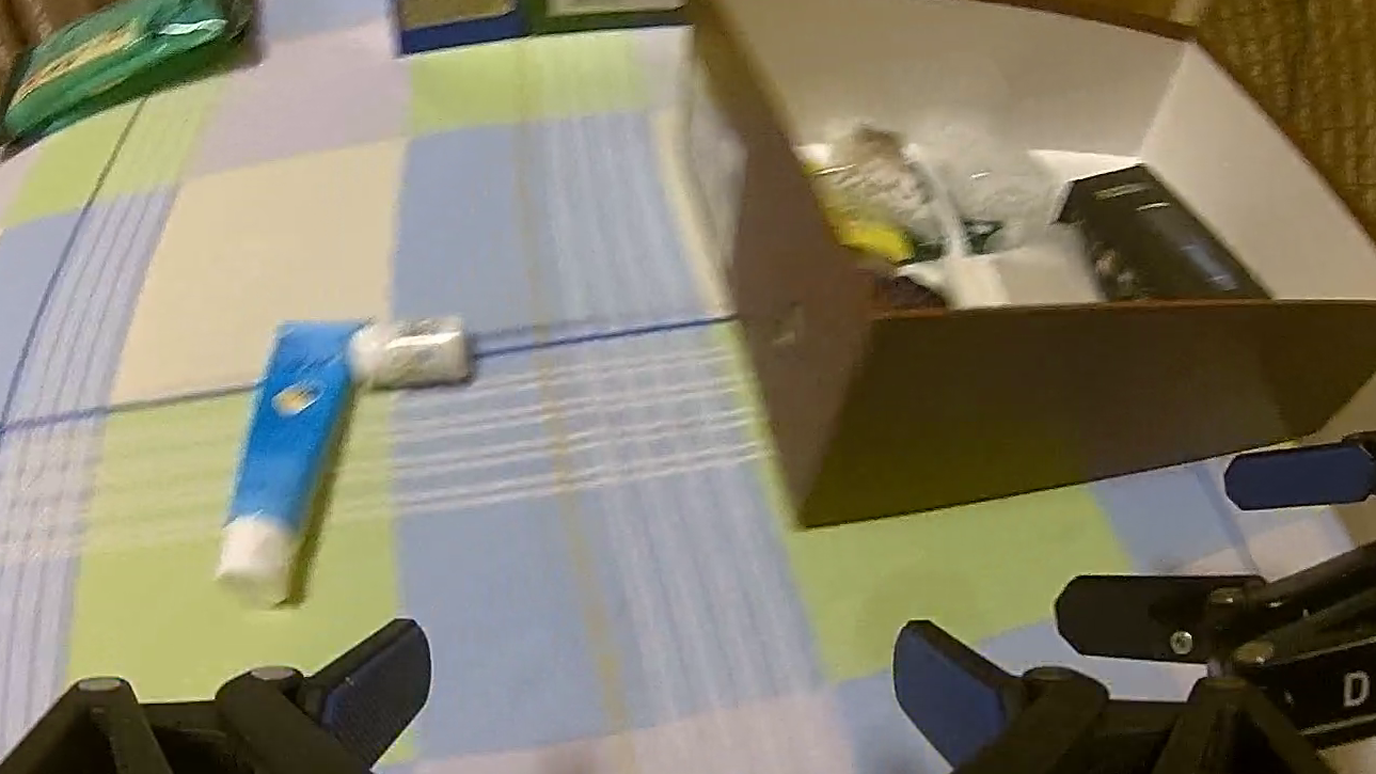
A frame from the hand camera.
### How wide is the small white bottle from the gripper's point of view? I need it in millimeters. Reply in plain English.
Around 27mm across.

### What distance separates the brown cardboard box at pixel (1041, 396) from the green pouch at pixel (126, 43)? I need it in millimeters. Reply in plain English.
roughly 599mm

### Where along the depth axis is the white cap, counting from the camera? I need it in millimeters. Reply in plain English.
I'd estimate 253mm.

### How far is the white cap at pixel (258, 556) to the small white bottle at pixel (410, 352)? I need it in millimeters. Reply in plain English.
It's about 106mm.

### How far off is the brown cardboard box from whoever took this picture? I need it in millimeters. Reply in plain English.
Depth: 247mm.

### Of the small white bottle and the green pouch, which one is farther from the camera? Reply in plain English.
The green pouch, by depth.

